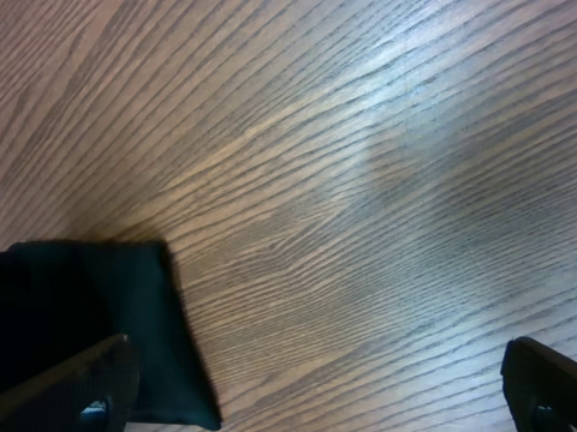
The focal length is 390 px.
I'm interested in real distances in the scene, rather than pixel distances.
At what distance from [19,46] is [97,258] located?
16.9 centimetres

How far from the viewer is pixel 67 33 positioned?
0.928ft

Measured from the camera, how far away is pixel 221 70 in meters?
0.25

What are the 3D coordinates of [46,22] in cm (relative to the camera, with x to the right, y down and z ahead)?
(-17.0, -13.7, 28.7)

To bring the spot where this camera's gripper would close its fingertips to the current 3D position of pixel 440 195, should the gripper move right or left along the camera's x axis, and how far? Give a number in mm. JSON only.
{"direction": "right", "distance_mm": 80}

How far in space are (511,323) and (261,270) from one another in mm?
165

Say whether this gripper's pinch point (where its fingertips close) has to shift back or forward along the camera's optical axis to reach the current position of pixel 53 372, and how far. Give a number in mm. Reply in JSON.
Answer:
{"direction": "back", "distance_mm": 20}

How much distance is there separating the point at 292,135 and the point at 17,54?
0.740ft

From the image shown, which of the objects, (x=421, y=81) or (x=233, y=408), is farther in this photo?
(x=233, y=408)

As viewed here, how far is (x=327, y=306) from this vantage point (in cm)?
26.8

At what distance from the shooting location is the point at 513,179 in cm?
20.1

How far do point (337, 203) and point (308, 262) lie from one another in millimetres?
47

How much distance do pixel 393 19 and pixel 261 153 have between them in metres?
0.11

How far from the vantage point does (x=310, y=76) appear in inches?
8.96

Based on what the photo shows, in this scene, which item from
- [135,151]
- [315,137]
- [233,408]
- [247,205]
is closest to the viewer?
[315,137]

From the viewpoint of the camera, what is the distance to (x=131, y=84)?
27.5 centimetres

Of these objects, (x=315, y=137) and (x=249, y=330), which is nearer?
(x=315, y=137)

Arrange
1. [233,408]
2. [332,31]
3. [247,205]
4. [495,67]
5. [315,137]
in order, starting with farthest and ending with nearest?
[233,408]
[247,205]
[315,137]
[332,31]
[495,67]

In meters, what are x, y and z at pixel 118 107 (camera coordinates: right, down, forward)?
(-0.120, -0.077, 0.285)

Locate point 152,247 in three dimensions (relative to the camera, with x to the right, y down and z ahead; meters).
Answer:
(-0.104, 0.024, 0.308)

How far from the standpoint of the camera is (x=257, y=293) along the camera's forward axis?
287 mm

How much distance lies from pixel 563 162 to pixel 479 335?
0.373ft

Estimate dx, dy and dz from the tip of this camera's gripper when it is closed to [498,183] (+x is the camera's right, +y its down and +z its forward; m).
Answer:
(0.108, -0.053, 0.110)

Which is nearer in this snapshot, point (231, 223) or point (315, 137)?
point (315, 137)

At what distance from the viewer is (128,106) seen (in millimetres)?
282

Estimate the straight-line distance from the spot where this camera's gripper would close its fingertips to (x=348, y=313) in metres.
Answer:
0.17

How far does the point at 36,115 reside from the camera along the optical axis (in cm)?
31.6
